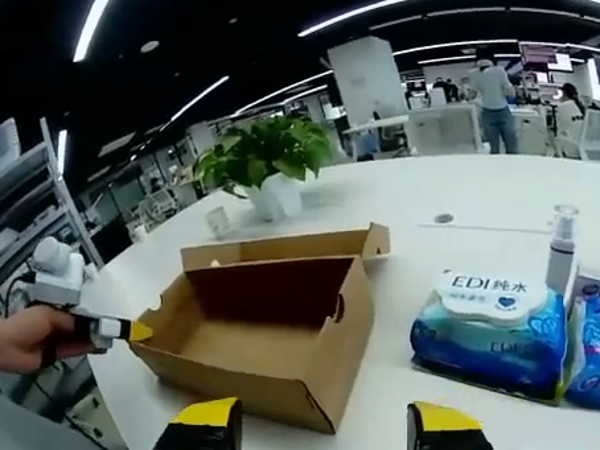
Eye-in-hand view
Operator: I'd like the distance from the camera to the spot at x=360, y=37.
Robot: about 455 cm
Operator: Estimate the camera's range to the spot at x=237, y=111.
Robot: about 577 cm
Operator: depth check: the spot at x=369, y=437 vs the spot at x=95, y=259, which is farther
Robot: the spot at x=95, y=259
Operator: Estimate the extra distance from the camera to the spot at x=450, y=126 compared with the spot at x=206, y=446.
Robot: about 150 cm
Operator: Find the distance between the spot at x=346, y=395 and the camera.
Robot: about 22 cm
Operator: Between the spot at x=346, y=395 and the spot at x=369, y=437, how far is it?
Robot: about 5 cm
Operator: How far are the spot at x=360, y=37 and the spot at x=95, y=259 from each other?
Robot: about 555 cm
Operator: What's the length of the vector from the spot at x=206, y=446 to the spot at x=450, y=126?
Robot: about 195 cm
